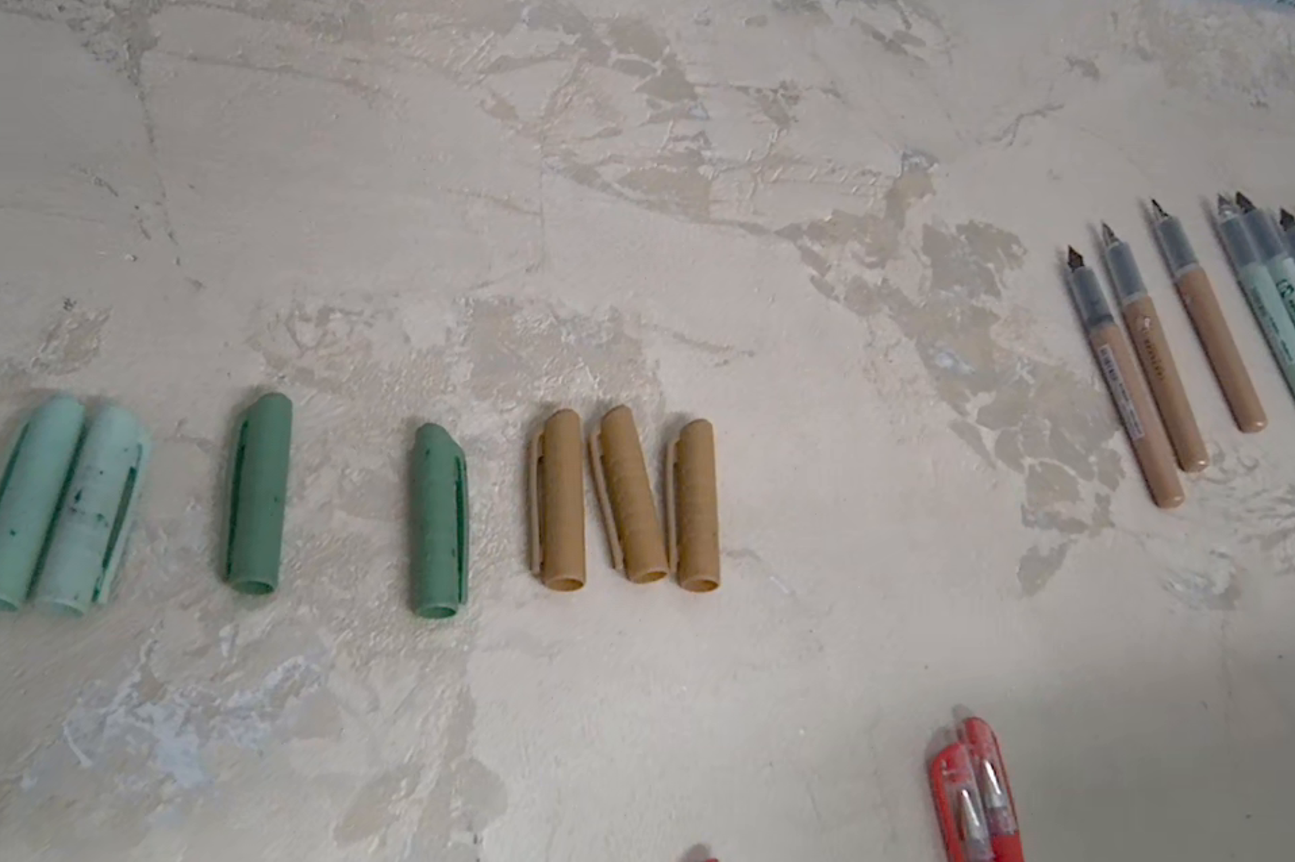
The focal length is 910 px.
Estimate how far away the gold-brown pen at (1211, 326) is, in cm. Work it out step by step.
Physical size ≈ 12.4 cm
Endpoints: (1155, 201), (1257, 429)
Size in pixels = √((1257 − 1155)² + (429 − 201)²) = 250 px
Depth = focal length × physical size / size in pixels = 910 × 12.4 / 250 = 45.1 cm
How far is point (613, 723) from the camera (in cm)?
28.5
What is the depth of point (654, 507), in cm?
30.5
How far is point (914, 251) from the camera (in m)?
0.407
